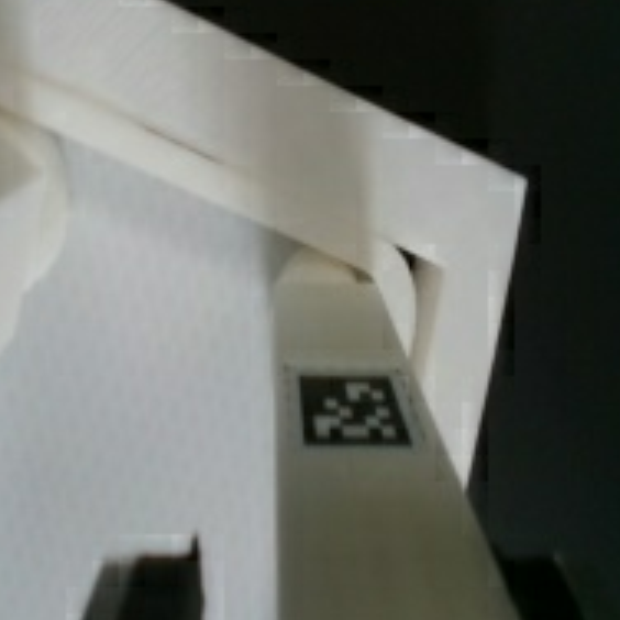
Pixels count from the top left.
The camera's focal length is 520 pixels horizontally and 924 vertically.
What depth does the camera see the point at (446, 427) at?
0.169 metres
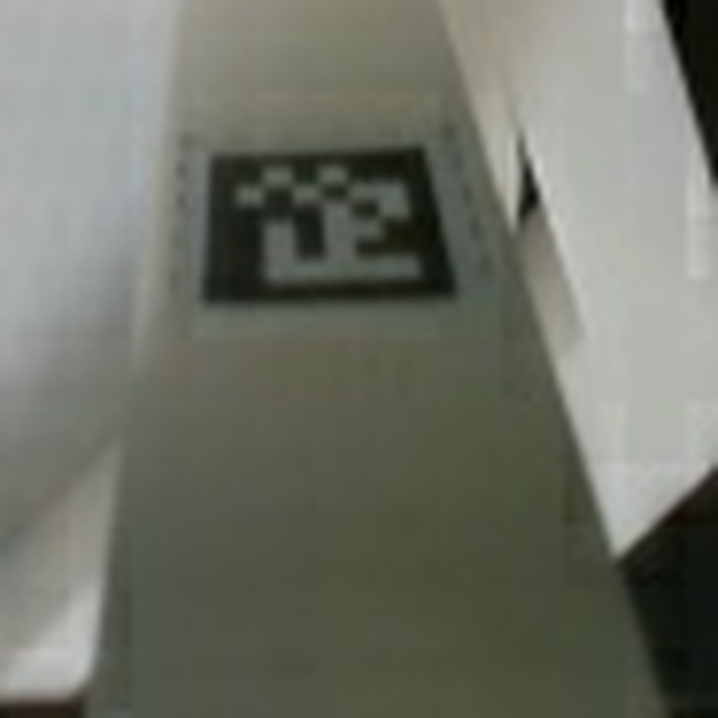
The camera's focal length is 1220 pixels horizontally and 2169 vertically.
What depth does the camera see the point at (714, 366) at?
0.178 metres
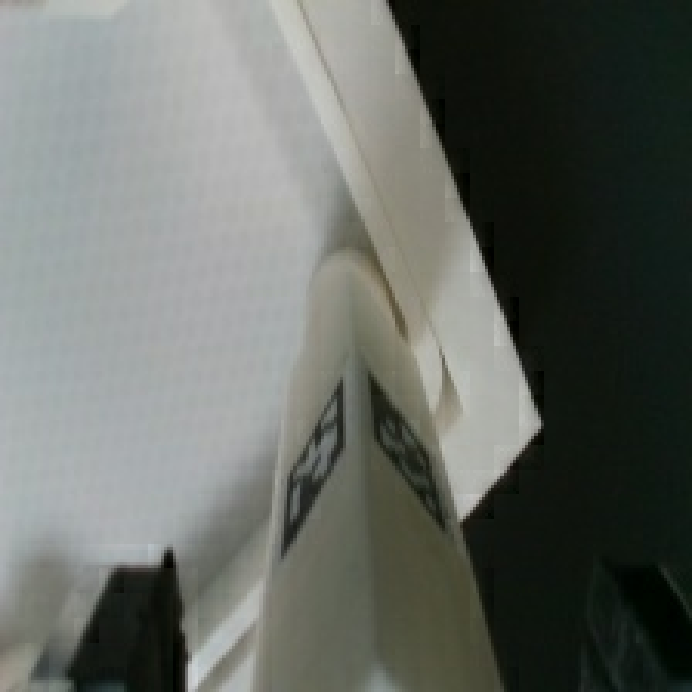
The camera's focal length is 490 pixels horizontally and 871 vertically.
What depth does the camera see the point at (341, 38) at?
0.144 metres
